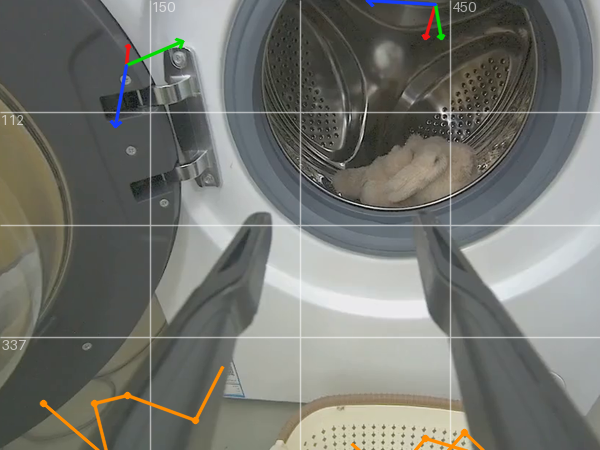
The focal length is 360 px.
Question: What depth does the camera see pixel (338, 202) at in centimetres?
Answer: 47.6 cm

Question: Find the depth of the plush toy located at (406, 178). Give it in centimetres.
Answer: 47.6 cm

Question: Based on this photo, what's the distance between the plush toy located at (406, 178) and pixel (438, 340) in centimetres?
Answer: 21.7 cm

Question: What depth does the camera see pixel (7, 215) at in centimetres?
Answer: 23.1 cm

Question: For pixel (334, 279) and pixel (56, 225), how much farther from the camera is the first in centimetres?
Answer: 15.5 cm

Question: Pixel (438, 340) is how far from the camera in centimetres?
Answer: 44.8 cm

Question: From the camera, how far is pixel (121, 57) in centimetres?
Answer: 28.6 cm

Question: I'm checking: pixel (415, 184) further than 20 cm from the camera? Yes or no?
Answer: Yes

